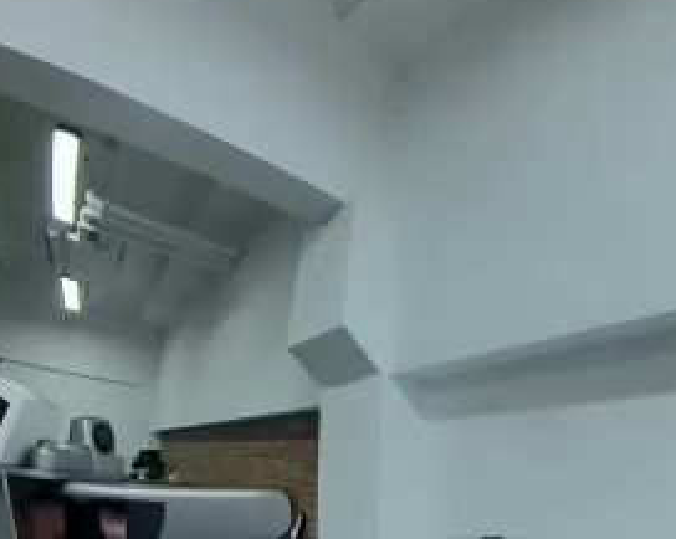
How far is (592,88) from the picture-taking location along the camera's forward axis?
0.873 meters

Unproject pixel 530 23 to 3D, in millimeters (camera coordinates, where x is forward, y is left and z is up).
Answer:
(1215, -626, 972)

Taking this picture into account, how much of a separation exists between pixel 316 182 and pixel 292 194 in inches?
4.27

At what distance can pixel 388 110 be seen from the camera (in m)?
1.742

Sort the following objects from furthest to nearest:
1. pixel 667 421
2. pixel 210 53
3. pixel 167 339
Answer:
pixel 167 339 → pixel 210 53 → pixel 667 421

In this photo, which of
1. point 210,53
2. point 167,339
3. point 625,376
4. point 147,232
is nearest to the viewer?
point 625,376

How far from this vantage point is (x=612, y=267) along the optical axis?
2.164 ft

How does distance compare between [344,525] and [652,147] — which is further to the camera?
[344,525]

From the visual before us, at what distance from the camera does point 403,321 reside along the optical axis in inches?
47.21

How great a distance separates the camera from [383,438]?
108.9 centimetres

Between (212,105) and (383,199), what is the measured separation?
25.99 inches

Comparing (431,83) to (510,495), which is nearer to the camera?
(510,495)

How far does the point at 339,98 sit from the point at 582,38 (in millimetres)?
945

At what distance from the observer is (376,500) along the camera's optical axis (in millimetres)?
1014

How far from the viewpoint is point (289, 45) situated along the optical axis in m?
1.511

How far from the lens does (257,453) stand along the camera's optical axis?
7.608ft

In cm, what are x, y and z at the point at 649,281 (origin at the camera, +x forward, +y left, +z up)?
(57.5, -60.8, 0.5)

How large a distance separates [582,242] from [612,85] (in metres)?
0.494

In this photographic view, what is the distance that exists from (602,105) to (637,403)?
31.52 inches

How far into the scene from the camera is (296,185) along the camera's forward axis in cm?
137.9

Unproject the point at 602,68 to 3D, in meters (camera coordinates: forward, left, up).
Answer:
(0.870, -0.690, 0.634)

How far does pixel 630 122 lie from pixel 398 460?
1186mm

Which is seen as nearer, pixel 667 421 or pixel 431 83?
pixel 667 421
